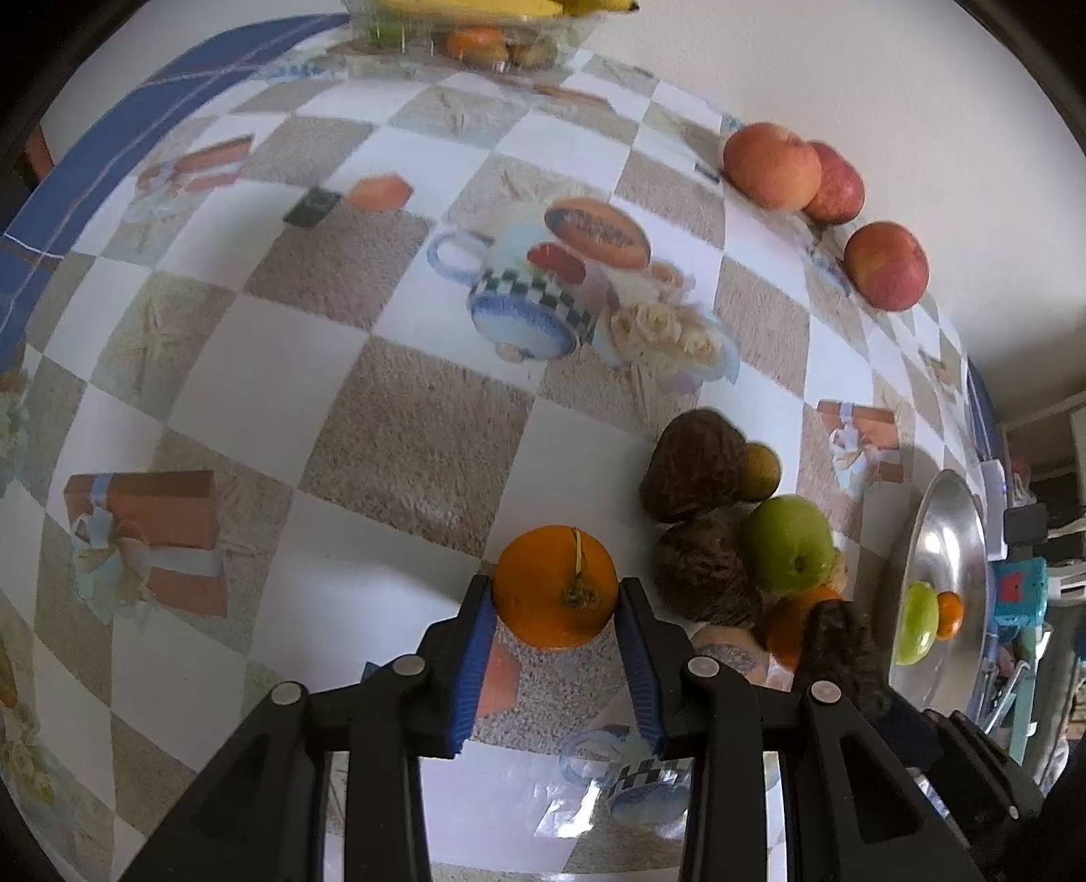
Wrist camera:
Hauling the green fruit at (789, 549) over to the orange at (556, 583), which side of the green fruit at (789, 549) is the trailing side, left or right?
Answer:
right
In the camera image, is it false that the orange at (556, 583) isn't on the green fruit at (789, 549)'s left?
Answer:
yes
